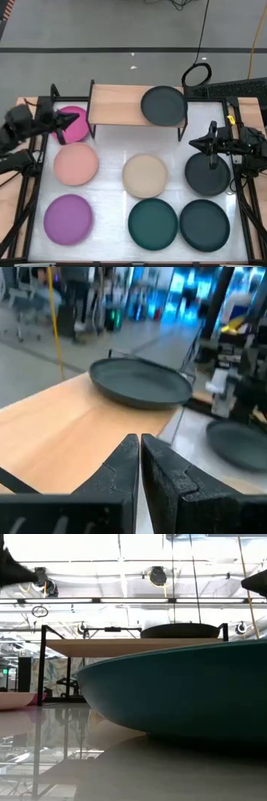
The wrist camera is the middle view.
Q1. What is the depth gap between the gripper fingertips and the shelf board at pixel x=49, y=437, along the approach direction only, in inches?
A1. 6.1 in in the pointing direction.

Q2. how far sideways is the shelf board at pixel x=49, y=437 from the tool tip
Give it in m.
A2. 0.092 m to the left, more or less.

